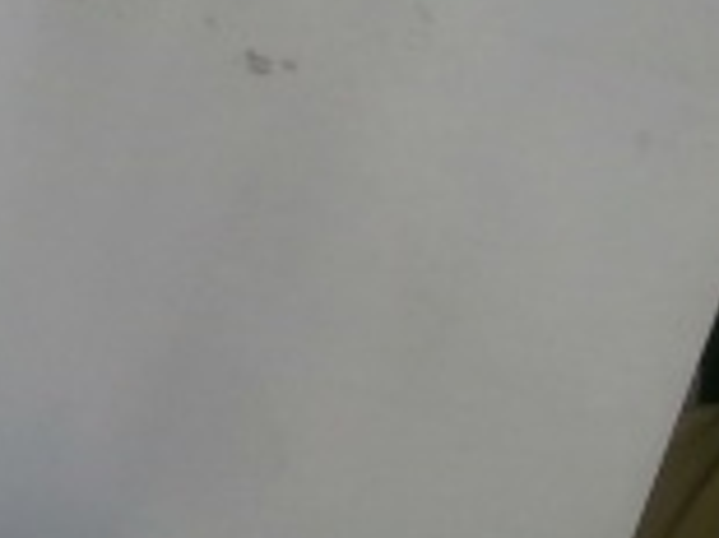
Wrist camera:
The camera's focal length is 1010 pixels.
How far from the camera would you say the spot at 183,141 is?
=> It's roughly 32.3 centimeters from the lens.
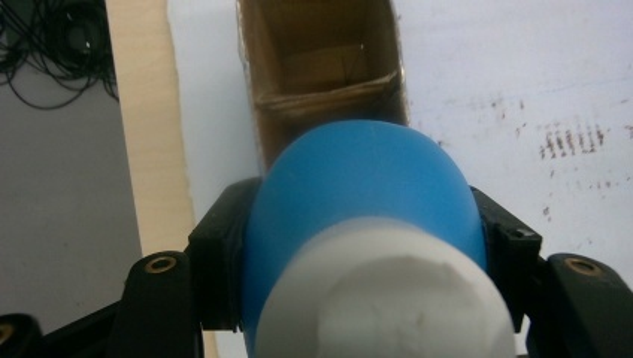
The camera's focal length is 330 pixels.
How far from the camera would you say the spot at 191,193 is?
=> It's roughly 40.5 centimeters from the lens.
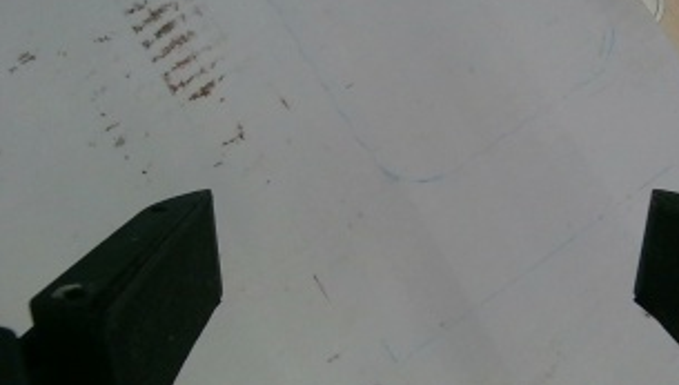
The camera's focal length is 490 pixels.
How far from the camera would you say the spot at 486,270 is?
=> It's roughly 27.4 centimeters from the lens.
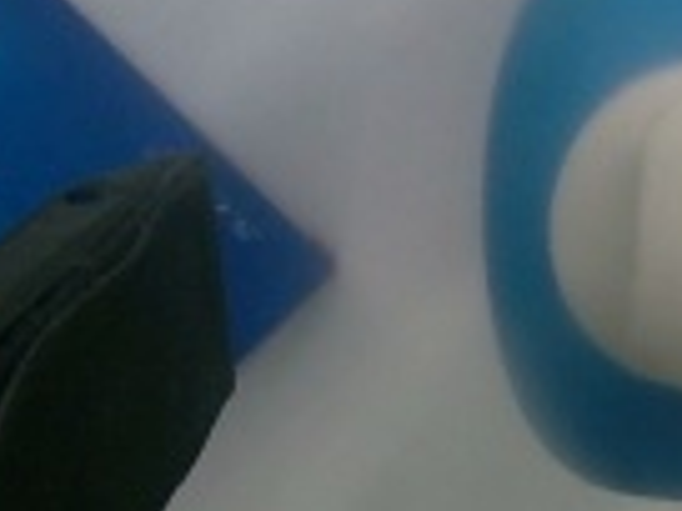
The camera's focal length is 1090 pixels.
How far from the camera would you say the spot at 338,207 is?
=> It's roughly 30.7 centimeters from the lens.
